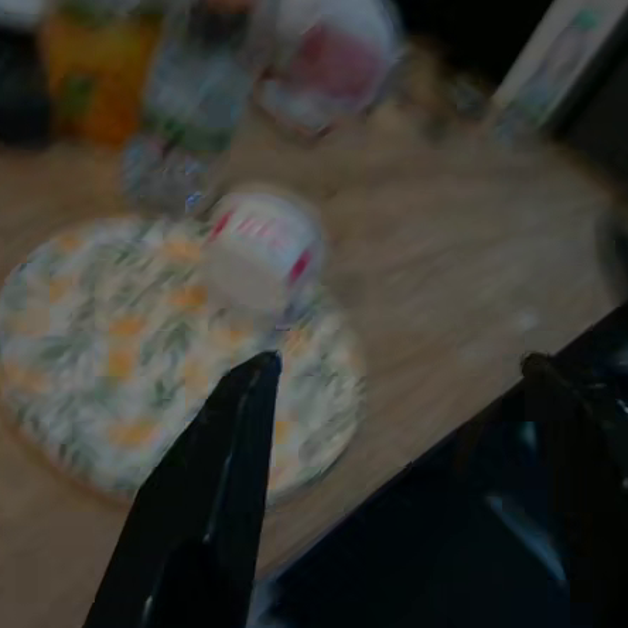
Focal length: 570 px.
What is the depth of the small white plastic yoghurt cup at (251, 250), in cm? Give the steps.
Actual size ≈ 6.1 cm
Opposite edges: (207, 236), (318, 273)
Apparent size = √((318 − 207)² + (273 − 236)²) = 117 px
Distance from the camera = focal length × actual size ÷ apparent size = 570 × 6.1 ÷ 117 = 29.7 cm
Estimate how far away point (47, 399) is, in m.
0.228
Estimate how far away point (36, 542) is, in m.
0.198
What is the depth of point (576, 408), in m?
0.085
